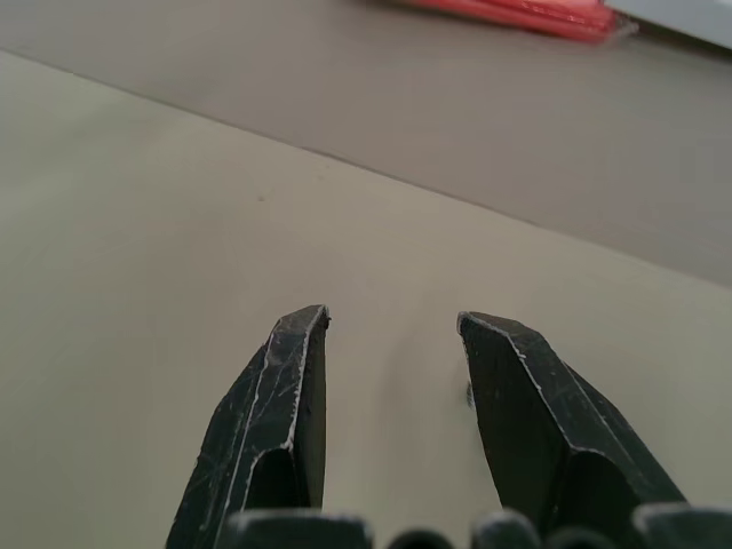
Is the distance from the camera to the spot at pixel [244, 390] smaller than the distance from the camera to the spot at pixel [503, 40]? Yes
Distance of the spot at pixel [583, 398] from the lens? Around 6.4 centimetres
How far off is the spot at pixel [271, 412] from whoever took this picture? Around 6.1 centimetres
